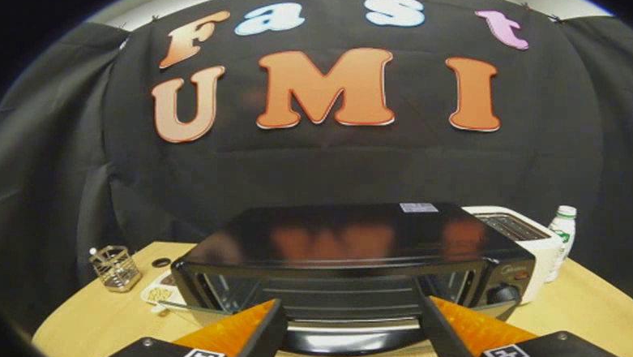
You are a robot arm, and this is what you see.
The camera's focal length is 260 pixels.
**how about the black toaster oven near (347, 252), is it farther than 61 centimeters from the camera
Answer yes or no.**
No

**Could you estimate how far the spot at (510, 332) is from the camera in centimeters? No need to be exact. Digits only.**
7

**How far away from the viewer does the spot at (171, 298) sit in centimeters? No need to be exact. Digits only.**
43

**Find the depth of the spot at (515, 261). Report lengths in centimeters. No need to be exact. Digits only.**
18

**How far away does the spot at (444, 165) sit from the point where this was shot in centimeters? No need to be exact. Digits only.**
72

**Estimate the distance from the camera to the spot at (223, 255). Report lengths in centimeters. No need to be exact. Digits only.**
25

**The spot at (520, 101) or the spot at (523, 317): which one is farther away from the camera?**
spot at (520, 101)

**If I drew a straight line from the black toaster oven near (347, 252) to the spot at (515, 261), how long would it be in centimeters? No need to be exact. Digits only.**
17

